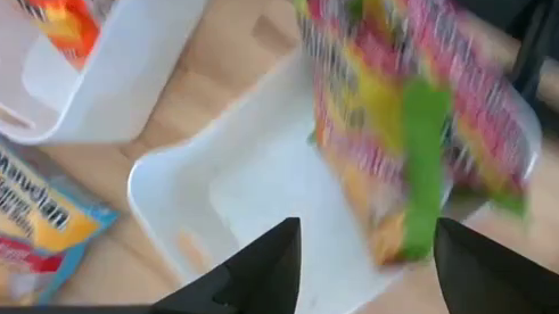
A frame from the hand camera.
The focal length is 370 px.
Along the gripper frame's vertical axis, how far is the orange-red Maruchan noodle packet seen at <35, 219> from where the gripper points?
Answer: Down: 70 mm
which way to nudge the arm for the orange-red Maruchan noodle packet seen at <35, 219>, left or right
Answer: left
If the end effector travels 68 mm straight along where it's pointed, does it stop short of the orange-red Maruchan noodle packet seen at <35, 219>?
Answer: Yes
